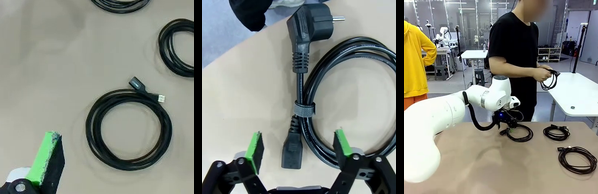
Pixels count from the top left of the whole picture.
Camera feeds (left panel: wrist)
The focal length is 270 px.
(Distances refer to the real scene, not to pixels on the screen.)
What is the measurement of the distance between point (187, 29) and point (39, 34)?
1.029 ft

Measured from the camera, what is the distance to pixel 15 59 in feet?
1.677

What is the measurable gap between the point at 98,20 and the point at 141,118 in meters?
0.218

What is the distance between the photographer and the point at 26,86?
0.501 m

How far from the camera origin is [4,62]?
510mm

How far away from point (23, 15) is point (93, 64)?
7.40 inches

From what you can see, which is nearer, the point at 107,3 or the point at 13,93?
the point at 13,93

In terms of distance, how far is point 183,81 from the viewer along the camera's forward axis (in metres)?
0.515

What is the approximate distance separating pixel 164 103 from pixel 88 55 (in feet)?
0.584

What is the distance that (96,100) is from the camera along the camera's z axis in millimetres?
501

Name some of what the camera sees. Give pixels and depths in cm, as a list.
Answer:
- smaller coil (187, 48): 53.2 cm
- larger coil (129, 130): 49.1 cm

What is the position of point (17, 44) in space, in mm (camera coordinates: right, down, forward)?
(-164, -103, 518)

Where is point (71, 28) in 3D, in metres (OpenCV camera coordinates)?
(-0.055, -0.139, 0.530)

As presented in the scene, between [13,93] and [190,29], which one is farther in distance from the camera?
[190,29]

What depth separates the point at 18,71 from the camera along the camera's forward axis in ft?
1.661

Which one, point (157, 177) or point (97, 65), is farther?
point (97, 65)

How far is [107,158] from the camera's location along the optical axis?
46.6cm

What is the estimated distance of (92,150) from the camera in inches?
18.68
